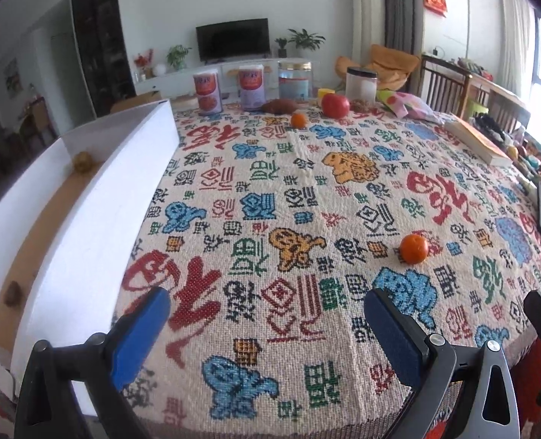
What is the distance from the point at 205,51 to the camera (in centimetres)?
222.0

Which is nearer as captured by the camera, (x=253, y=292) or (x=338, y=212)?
(x=253, y=292)

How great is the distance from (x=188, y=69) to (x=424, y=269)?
302.5 centimetres

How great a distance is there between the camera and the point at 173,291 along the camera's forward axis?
0.207 metres

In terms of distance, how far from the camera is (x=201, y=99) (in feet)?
1.712

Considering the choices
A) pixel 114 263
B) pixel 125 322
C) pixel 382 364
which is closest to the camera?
pixel 125 322

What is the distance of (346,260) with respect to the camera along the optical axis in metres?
0.226

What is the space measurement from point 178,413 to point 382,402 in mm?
161

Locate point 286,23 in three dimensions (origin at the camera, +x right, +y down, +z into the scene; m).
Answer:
(0.202, -2.329, 2.049)

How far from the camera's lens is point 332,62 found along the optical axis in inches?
92.68

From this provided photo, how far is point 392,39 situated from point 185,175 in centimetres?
284.4

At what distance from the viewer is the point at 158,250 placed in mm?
247

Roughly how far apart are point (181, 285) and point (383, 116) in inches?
23.64

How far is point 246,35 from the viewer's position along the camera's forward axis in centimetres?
213.0

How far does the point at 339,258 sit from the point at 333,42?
3.048 meters

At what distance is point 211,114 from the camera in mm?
551

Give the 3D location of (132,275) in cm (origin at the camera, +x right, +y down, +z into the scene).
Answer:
(-15.3, 6.2, 22.3)

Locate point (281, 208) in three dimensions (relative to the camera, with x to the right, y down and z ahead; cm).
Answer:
(1.4, -1.4, 28.7)

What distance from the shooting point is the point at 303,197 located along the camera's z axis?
30.0cm

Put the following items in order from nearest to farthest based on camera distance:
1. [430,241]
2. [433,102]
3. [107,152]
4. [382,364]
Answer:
[382,364]
[430,241]
[107,152]
[433,102]

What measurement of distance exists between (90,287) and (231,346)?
0.456 feet

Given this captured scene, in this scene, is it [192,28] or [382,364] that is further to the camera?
[192,28]

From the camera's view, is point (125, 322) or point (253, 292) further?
point (253, 292)
